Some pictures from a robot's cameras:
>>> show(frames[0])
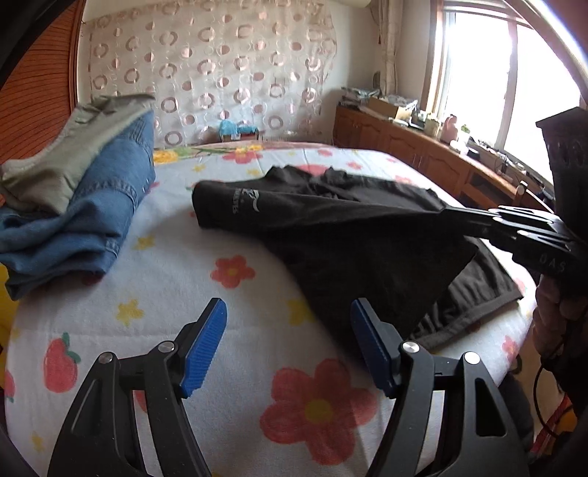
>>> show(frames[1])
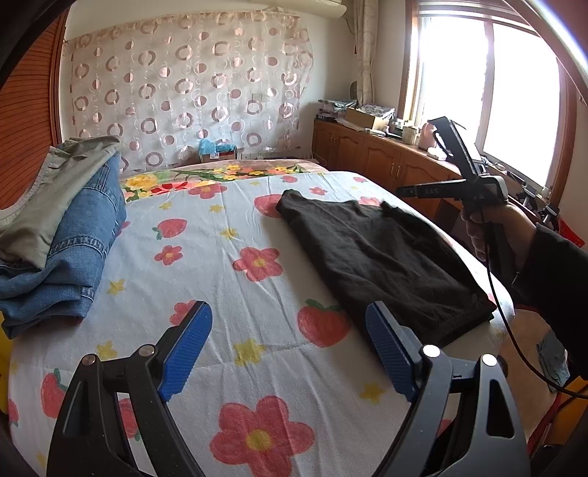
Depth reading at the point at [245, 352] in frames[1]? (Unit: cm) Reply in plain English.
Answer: The point at [245, 352] in frames[1] is at a depth of 16.1 cm.
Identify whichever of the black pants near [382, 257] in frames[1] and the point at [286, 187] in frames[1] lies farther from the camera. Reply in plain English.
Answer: Of the black pants near [382, 257] in frames[1] and the point at [286, 187] in frames[1], the camera is farther from the point at [286, 187] in frames[1].
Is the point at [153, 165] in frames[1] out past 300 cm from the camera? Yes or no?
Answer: no
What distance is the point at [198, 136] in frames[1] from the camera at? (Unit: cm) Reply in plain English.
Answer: The camera depth at the point at [198, 136] in frames[1] is 165.3 cm.
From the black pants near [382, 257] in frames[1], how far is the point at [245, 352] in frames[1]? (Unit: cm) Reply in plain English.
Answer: The actual distance between the black pants near [382, 257] in frames[1] and the point at [245, 352] in frames[1] is close to 18.4 cm.
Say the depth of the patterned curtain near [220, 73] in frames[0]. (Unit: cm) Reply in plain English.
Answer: The patterned curtain near [220, 73] in frames[0] has a depth from the camera of 136.6 cm.
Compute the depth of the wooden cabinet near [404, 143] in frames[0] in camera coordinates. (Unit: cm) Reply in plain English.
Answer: Along the camera's viewing axis, the wooden cabinet near [404, 143] in frames[0] is 130.1 cm out.
